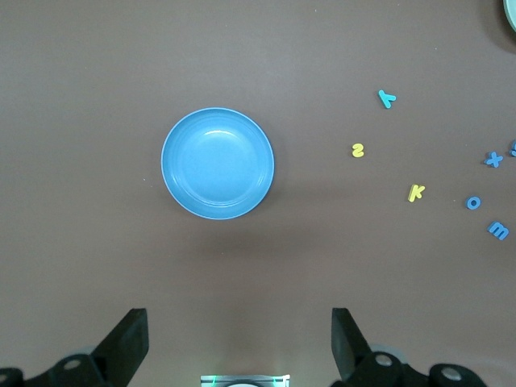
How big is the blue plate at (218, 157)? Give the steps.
Actual size ~ 19.7 cm
Edge pixels: (161, 163), (273, 163)
Size in the image = 273 - 161 = 112 px
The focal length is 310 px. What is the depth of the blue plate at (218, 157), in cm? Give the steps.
Distance from the camera = focal length * actual size / size in the image = 310 * 19.7 / 112 = 54.5 cm
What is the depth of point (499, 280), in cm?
63.2
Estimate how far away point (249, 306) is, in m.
0.639
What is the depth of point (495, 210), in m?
0.598
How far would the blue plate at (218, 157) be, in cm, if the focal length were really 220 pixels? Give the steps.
Distance from the camera = focal length * actual size / size in the image = 220 * 19.7 / 112 = 38.7 cm
